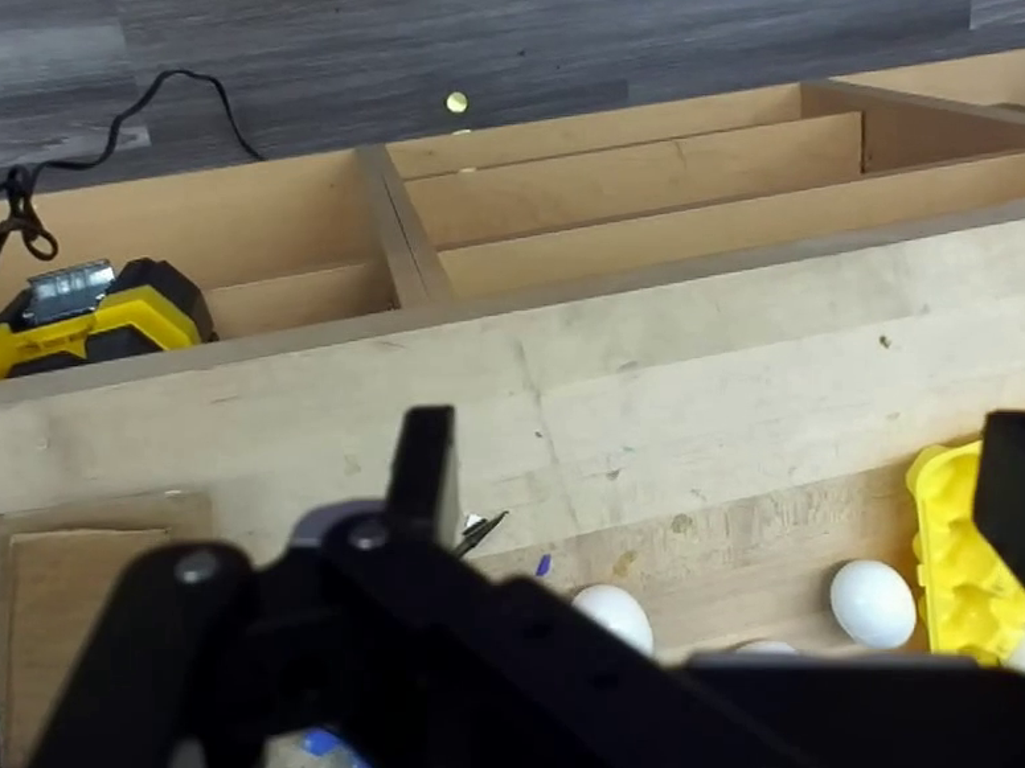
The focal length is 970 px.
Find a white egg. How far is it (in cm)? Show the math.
Pixel: (870, 595)
Edge pixels: (831, 604), (914, 604)
Size in the image = 914 - 831 = 83 px
Real size ≈ 4.9 cm
Distance = focal length * real size / size in the image = 970 * 4.9 / 83 = 57.3 cm
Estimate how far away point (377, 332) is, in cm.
48.4
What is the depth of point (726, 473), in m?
0.55
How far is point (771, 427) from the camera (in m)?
0.55
